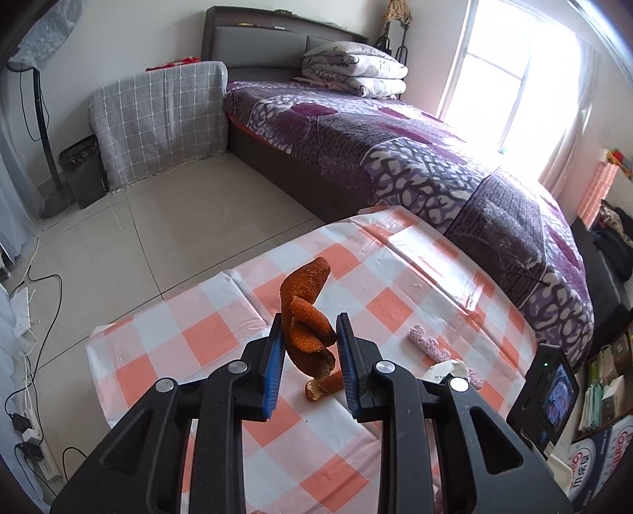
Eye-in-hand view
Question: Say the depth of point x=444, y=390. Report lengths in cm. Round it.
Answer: 6 cm

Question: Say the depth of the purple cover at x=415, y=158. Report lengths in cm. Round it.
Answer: 57 cm

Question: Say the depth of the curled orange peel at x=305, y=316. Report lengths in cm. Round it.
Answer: 10 cm

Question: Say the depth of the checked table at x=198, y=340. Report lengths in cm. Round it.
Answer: 26 cm

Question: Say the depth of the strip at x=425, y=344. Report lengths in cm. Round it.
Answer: 29 cm

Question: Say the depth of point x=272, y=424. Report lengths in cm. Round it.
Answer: 22 cm

